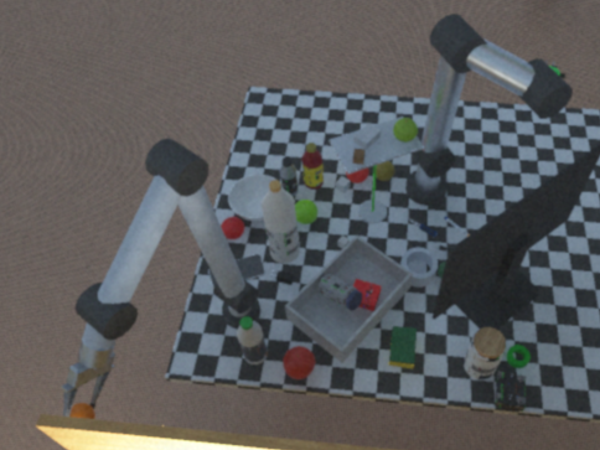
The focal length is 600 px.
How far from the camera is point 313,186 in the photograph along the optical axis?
75.01 inches

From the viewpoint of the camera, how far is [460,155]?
77.30 inches

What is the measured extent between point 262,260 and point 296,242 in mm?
125

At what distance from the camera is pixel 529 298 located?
162.9cm

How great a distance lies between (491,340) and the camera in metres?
1.42

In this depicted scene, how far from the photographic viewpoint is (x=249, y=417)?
223.0 cm

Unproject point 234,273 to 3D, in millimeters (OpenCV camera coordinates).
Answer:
(-157, 117, 1461)

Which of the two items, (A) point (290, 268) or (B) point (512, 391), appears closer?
(B) point (512, 391)

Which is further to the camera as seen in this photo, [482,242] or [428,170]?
[428,170]

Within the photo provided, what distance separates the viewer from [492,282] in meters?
1.67

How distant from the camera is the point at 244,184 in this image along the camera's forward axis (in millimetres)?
1899

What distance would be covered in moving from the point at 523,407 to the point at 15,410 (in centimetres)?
184.2

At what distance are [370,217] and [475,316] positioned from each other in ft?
1.45

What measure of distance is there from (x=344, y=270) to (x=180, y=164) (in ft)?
2.52

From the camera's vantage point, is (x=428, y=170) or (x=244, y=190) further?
(x=244, y=190)

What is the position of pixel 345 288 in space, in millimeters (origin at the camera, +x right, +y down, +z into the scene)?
(121, 169, 1594)

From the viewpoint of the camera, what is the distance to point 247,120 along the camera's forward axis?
2118mm

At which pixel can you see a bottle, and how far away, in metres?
(313, 167), 1.832 metres
